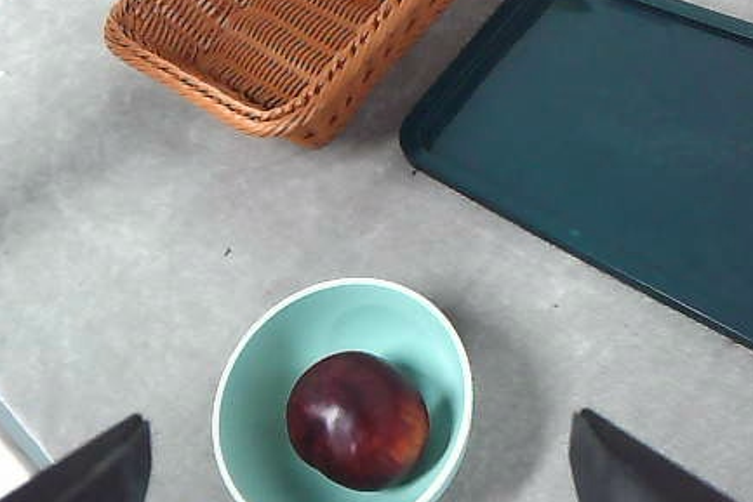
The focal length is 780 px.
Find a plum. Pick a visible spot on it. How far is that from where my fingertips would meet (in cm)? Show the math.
Where the fingertips would meet: at (366, 437), depth: about 12.3 cm
Plum: at (359, 424), depth: about 32.9 cm
Ahead = object depth - fingertip depth = 32.9 - 12.3 = 20.6 cm
Right of the fingertips: about -0.1 cm
Down from the fingertips: about 4.4 cm
Straight-line distance = sqrt(ahead^2 + right^2 + down^2) = sqrt(20.6^2 + (-0.1)^2 + 4.4^2) = 21.1 cm
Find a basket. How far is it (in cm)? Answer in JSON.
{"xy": [270, 21], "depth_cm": 54.3}
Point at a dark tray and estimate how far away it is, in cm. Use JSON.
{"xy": [706, 155], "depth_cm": 39.9}
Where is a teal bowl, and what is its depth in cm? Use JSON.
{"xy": [374, 317], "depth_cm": 37.4}
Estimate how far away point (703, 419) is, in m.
0.344
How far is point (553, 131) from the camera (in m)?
0.435
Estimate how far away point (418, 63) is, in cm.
49.6
